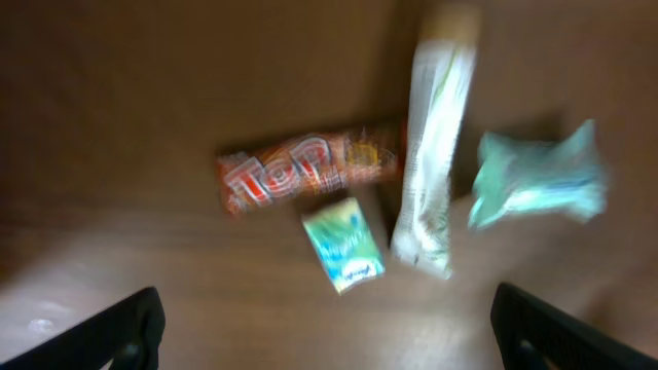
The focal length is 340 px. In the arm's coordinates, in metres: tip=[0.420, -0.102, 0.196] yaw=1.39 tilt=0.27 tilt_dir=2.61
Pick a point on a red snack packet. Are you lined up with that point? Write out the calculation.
Red snack packet: pixel (321, 162)
Spot straight below the gripper: (307, 179)
Error right in the image ≈ 0.012 m
Error up in the image ≈ 0.014 m
Image right, in the arm's axes = (cos(yaw), sin(yaw)) = (cos(1.39), sin(1.39)) = (0.180, 0.984)
Image up, in the arm's axes = (-sin(yaw), cos(yaw)) = (-0.984, 0.180)
Move = error right × image right + error up × image up = 0.012 × (0.180, 0.984) + 0.014 × (-0.984, 0.180) = (-0.012, 0.014) m
Goal = tip + move = (0.420, -0.102) + (-0.012, 0.014) = (0.408, -0.088) m
Length of the move = √((-0.012)² + 0.014²) = 0.018 m
Lined up (within 0.02 m)? 0.018 < 0.02, so yes
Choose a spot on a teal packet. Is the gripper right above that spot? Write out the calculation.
Teal packet: pixel (336, 227)
Spot straight below the gripper: (307, 179)
Error right in the image ≈ 0.025 m
Error up in the image ≈ -0.042 m
Image right, in the arm's axes = (cos(yaw), sin(yaw)) = (cos(1.39), sin(1.39)) = (0.180, 0.984)
Image up, in the arm's axes = (-sin(yaw), cos(yaw)) = (-0.984, 0.180)
Move = error right × image right + error up × image up = 0.025 × (0.180, 0.984) + (-0.042) × (-0.984, 0.180) = (0.046, 0.017) m
Goal = tip + move = (0.420, -0.102) + (0.046, 0.017) = (0.466, -0.085) m
Length of the move = √(0.046² + 0.017²) = 0.049 m
Lined up (within 0.02 m)? 0.049 ≥ 0.02, so no
